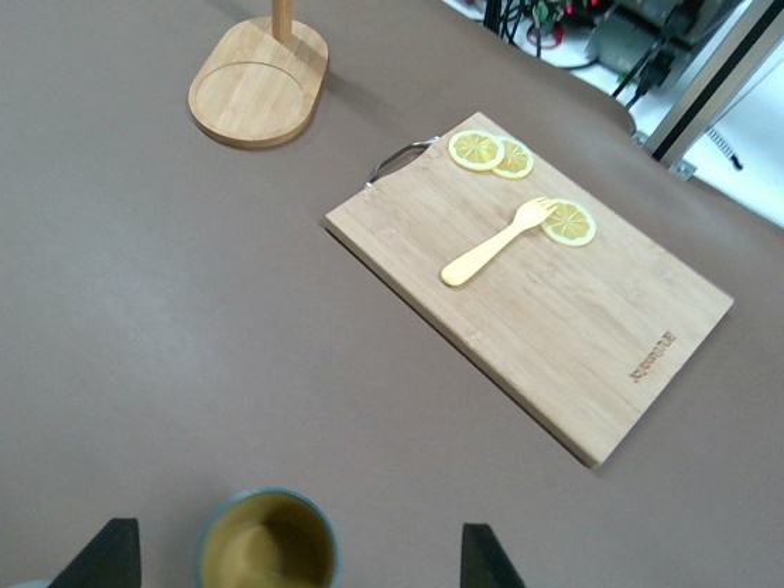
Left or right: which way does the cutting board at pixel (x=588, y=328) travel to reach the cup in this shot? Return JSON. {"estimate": "left"}
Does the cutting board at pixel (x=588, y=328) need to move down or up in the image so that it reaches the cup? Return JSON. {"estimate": "down"}
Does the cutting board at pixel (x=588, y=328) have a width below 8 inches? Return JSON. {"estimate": false}
